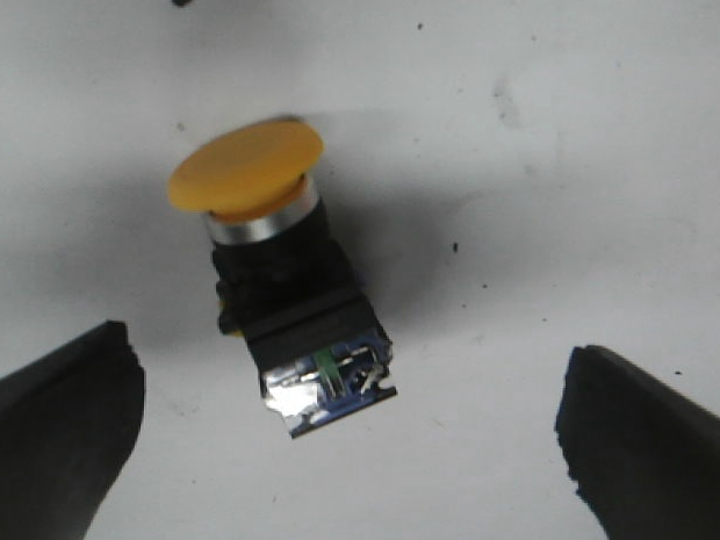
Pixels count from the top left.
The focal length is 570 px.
**What's the distance to the point at (376, 204) from the camera position? No need to be exact.**
17 centimetres from the camera.

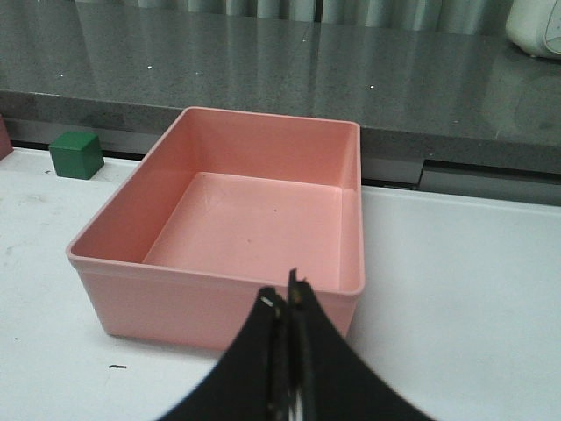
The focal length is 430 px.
**What's the distance to the point at (17, 399) from the camera position? No need to be exact.**
35 centimetres from the camera.

